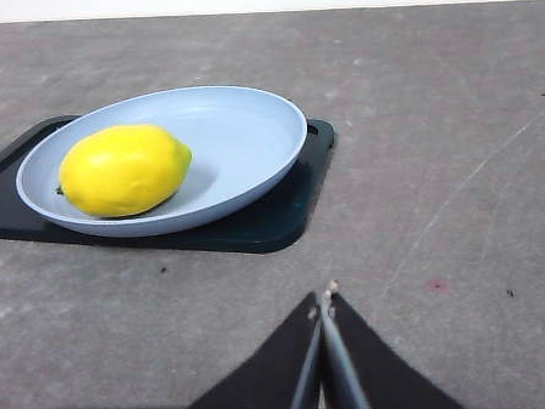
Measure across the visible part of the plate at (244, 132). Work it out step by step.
Real size: about 18.9 cm
Edge pixels: (17, 191), (305, 134)
Apparent size = sqrt((305 - 17)^2 + (191 - 134)^2) = 294 px
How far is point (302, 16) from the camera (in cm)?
72.9
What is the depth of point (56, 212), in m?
0.346
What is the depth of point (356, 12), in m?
0.719
